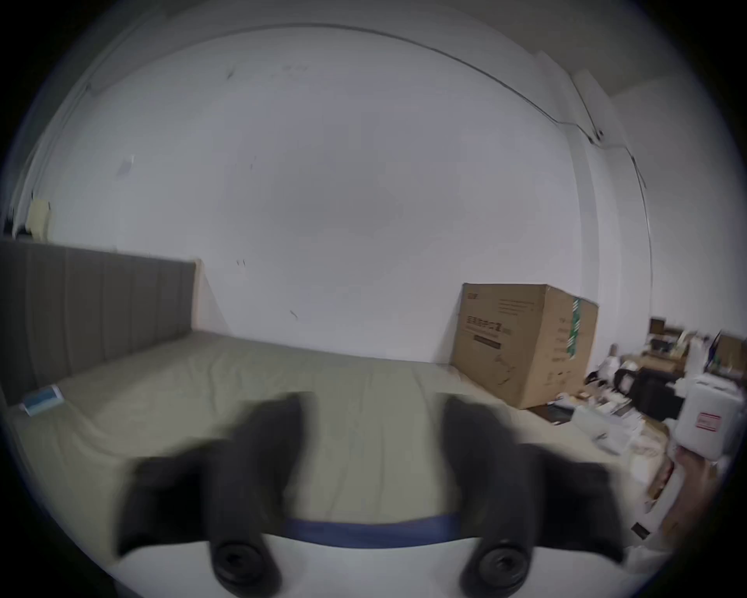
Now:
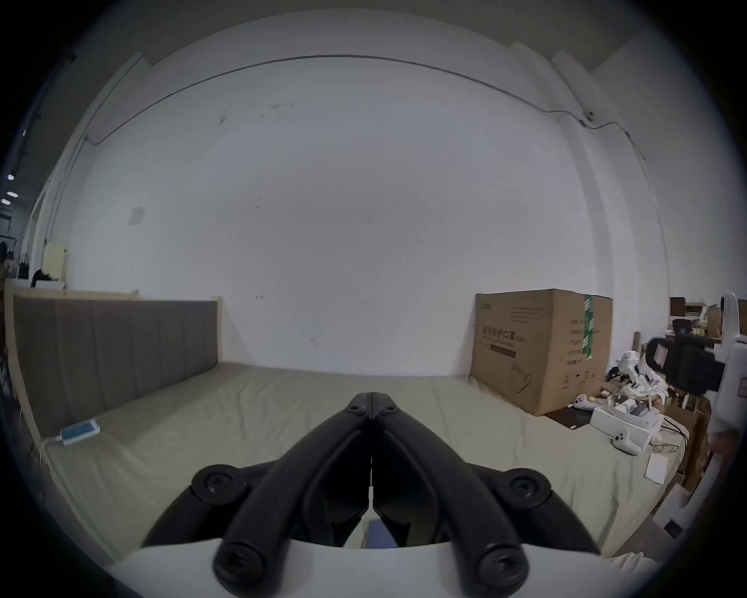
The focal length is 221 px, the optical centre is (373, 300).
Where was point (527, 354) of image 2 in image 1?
[512, 346]
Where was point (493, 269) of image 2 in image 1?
[483, 261]
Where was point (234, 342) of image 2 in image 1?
[210, 309]
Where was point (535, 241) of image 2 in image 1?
[527, 241]
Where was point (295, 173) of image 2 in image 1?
[294, 139]
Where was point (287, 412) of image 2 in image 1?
[262, 387]
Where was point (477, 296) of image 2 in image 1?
[465, 285]
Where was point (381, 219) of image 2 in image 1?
[377, 196]
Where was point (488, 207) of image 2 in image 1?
[484, 200]
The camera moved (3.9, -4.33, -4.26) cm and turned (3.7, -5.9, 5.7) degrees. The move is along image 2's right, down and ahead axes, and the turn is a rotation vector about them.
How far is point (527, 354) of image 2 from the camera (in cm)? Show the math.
In image 1: (512, 346)
Lens distortion: too large to triangulate
Estimated depth ≈ 75.1 cm
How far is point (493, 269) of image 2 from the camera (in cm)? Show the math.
In image 1: (483, 261)
Lens distortion: too large to triangulate
Estimated depth ≈ 124.8 cm
